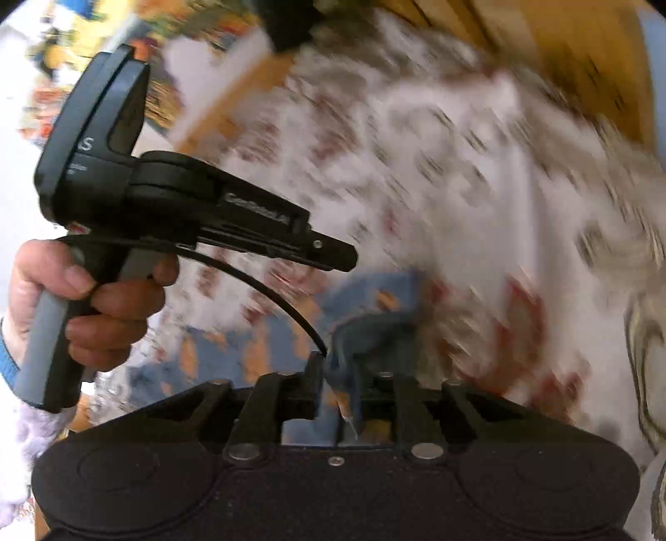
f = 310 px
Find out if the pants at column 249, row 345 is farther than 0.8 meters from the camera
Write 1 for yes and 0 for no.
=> 0
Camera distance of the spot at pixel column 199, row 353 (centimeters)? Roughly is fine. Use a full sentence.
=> The range from the camera to the spot at pixel column 199, row 353 is 47 centimeters.
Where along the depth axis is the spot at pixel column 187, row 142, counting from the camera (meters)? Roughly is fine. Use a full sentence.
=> In this image, the depth of the spot at pixel column 187, row 142 is roughly 0.84 meters.
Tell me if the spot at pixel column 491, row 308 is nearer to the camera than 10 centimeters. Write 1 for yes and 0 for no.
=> 0
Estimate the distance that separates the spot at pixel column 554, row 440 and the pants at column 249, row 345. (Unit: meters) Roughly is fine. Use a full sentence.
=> Between the spot at pixel column 554, row 440 and the pants at column 249, row 345, the distance is 0.38 meters.
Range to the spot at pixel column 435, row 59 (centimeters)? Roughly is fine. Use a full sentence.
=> From the viewpoint of this photo, the spot at pixel column 435, row 59 is 34 centimeters away.
